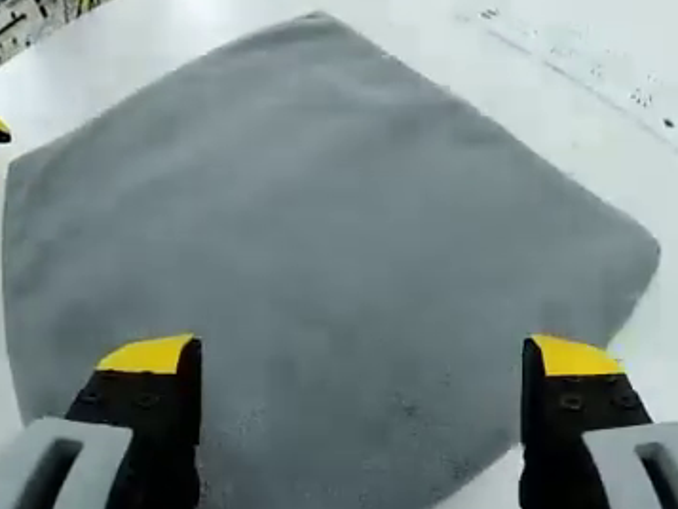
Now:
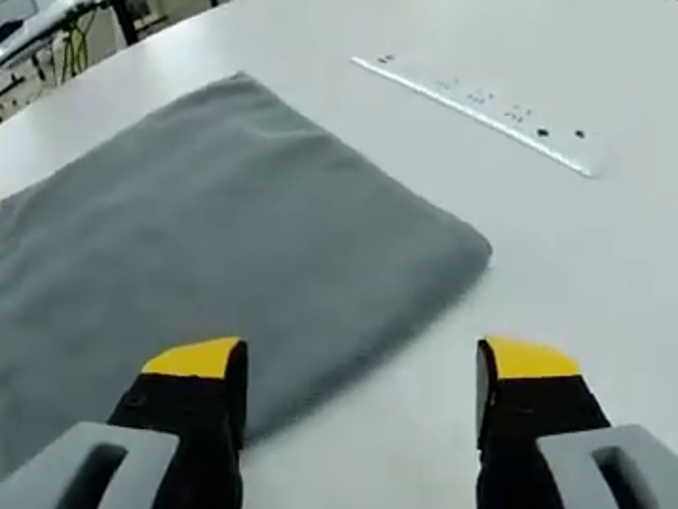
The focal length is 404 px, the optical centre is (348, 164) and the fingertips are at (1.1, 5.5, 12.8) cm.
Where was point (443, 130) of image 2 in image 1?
[567, 105]
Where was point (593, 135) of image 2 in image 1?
out of view
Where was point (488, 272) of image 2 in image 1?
[654, 274]
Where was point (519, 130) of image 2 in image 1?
[646, 117]
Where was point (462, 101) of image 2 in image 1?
[584, 76]
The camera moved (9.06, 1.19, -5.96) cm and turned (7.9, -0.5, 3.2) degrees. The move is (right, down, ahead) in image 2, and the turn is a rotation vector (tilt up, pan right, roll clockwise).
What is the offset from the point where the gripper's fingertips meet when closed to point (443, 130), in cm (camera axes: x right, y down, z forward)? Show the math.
Same point in image 1: (567, 105)
Lens distortion: too large to triangulate
Estimated depth ≈ 32.6 cm
Right of the camera ≈ 7.8 cm
Down from the camera ≈ -2.9 cm
From the fingertips = (right, down, depth) - fingertips = (7.8, -2.9, 32.6) - (1.1, 5.5, 12.8) = (6.7, -8.4, 19.8) cm
If I closed now, would that point be between the fingertips? no
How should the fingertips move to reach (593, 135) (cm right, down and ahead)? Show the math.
Same point in image 1: out of view, so can't triangulate
Estimated depth ≈ 29.2 cm
Right of the camera ≈ 20.4 cm
Down from the camera ≈ -2.4 cm
From the fingertips = (right, down, depth) - fingertips = (20.4, -2.4, 29.2) - (1.1, 5.5, 12.8) = (19.3, -7.9, 16.4) cm
If I closed now, would that point be between the fingertips? no
